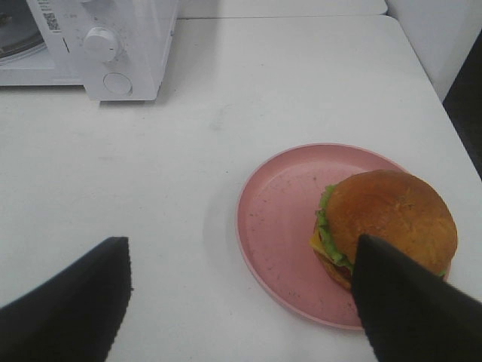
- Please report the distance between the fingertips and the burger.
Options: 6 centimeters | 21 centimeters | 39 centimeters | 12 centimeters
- 21 centimeters
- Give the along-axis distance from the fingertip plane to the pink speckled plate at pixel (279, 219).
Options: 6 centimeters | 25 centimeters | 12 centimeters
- 25 centimeters
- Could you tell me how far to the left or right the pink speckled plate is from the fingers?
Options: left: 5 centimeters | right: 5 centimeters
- right: 5 centimeters
